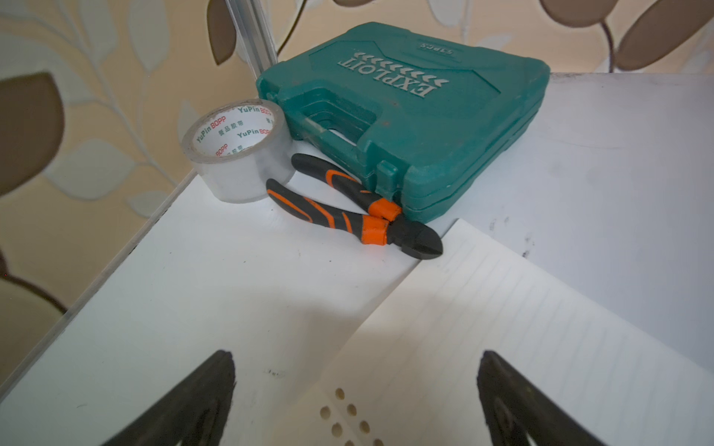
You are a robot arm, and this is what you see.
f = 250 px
planar TCP move to the green cover at (432, 103) ... right 62 mm, up 78 mm
the lined page at (477, 299) horizontal side vs hand ... right
gripper advance needed to reach the green cover at (432, 103) ... 161 mm
